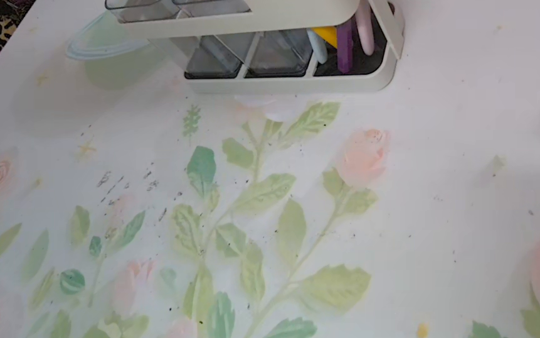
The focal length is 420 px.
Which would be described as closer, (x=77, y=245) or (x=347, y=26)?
(x=347, y=26)

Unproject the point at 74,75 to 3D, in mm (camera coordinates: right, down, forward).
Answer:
(-233, -115, 606)

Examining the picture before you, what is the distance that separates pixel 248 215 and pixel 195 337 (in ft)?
0.292

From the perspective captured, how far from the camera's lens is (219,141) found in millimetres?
423

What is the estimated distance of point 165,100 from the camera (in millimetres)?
490

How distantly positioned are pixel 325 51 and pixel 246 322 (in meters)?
0.210

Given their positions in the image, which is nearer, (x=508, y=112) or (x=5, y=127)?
(x=508, y=112)

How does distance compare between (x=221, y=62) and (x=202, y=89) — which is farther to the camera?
(x=202, y=89)

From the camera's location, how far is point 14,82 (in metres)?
0.678

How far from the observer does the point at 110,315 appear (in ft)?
1.345

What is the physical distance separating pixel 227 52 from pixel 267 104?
6.1cm

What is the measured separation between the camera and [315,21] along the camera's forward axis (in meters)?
0.296

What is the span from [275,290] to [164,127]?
0.715ft

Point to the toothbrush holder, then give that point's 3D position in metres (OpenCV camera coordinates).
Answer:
[300,9], at (0.022, -0.104, 0.291)

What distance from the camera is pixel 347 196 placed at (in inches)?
12.76

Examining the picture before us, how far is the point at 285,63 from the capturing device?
0.387 m

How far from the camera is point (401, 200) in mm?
298

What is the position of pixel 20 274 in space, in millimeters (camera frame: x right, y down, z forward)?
(-226, 89, 496)
